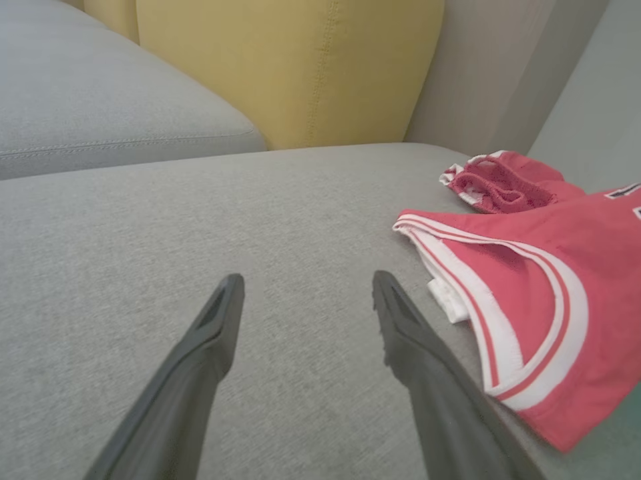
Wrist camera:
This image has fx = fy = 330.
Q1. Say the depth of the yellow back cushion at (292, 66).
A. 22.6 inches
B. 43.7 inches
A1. A

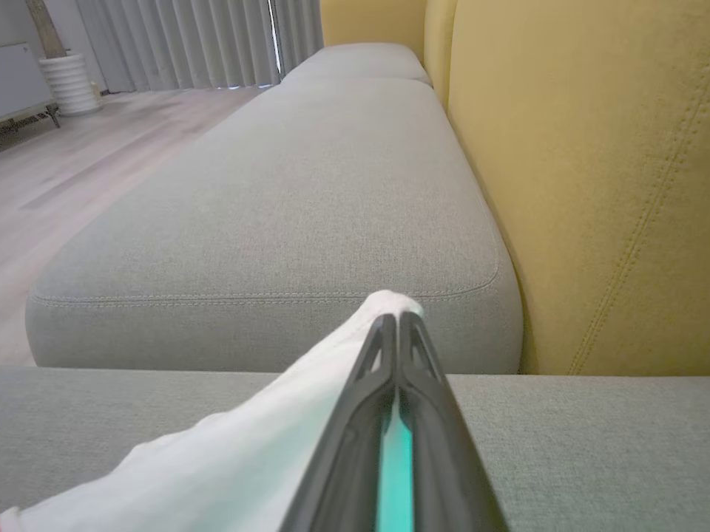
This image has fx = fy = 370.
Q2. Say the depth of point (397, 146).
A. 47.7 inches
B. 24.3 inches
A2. B

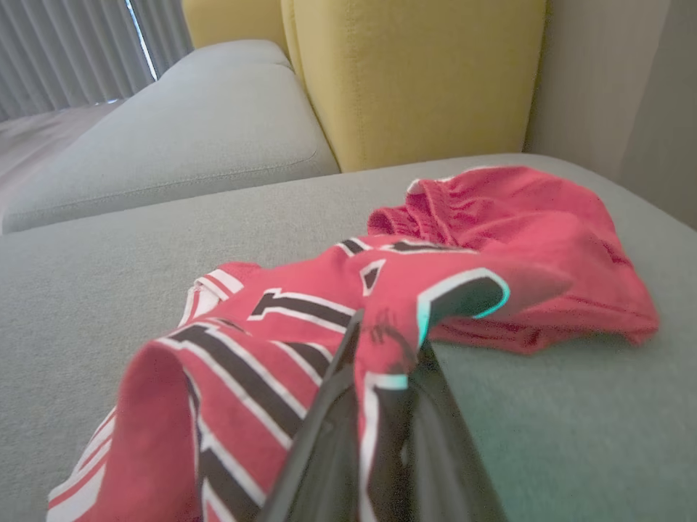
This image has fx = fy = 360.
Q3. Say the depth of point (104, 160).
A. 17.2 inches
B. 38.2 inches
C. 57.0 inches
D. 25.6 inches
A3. D

